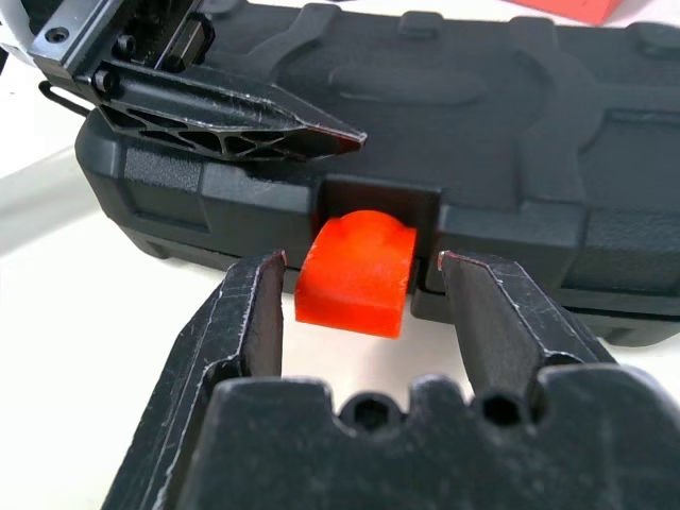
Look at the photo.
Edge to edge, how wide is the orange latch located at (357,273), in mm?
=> 30
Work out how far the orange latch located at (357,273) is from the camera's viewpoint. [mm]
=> 115
